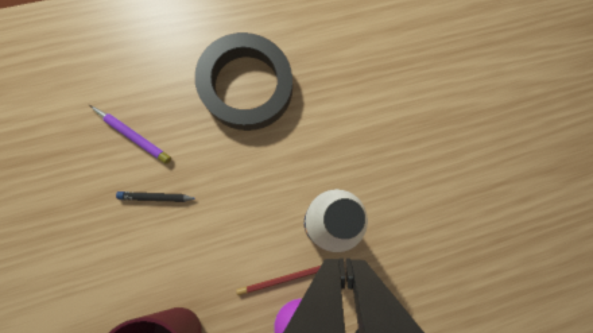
To center on the pen at (x=152, y=197), the arm must translate left.
The roll of tape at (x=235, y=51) is located 35 cm from the end effector's fingertips.
To line the gripper up with the pen at (x=134, y=136), it needs to move 23 cm to the left.
Out of the bottle and the pencil at (x=276, y=281), the TCP is closer to the bottle.
